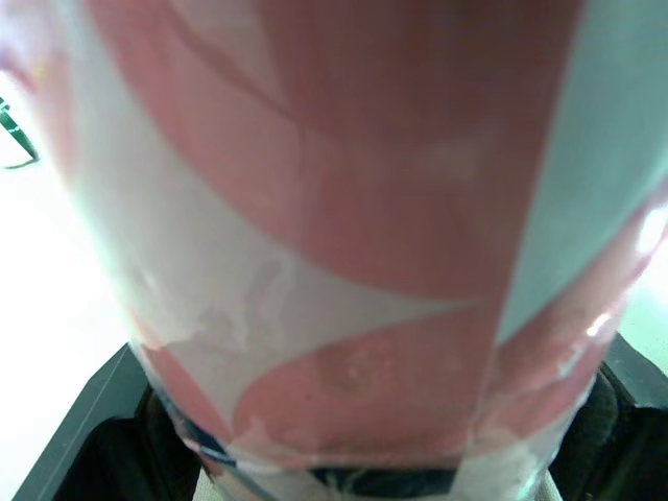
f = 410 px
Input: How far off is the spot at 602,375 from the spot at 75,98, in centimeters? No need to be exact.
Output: Close to 8 cm.
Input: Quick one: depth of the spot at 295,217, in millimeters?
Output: Looks like 46 mm.
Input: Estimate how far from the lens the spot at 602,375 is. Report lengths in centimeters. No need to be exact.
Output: 6 cm from the camera.
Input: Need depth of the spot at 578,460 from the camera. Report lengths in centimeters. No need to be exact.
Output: 7 cm from the camera.
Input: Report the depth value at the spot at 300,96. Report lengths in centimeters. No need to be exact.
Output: It's roughly 4 cm from the lens.
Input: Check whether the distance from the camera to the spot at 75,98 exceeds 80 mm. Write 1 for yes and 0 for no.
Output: 0
